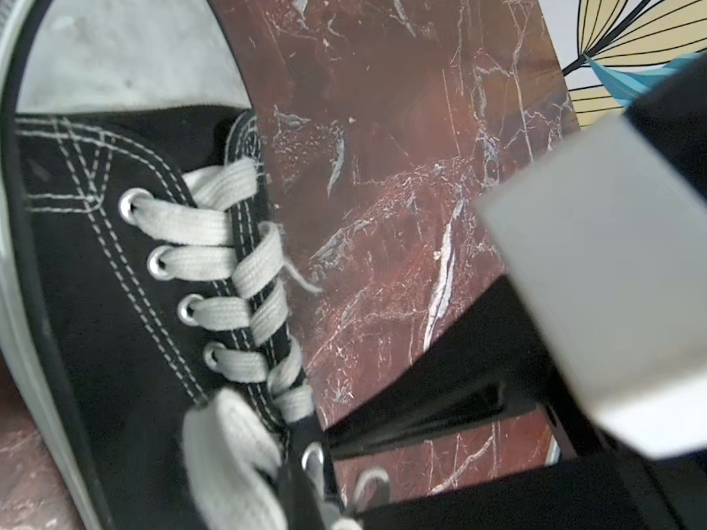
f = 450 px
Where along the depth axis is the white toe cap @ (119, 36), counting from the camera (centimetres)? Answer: 11 cm
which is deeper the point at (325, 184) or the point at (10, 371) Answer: the point at (325, 184)
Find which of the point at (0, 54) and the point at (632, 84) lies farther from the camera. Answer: the point at (632, 84)
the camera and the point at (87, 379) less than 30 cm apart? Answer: yes
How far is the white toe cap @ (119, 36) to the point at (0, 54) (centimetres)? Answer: 3 cm
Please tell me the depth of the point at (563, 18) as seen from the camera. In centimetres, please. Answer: 56 cm
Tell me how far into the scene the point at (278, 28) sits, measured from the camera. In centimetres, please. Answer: 21 cm
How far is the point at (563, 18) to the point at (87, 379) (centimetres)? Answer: 63 cm
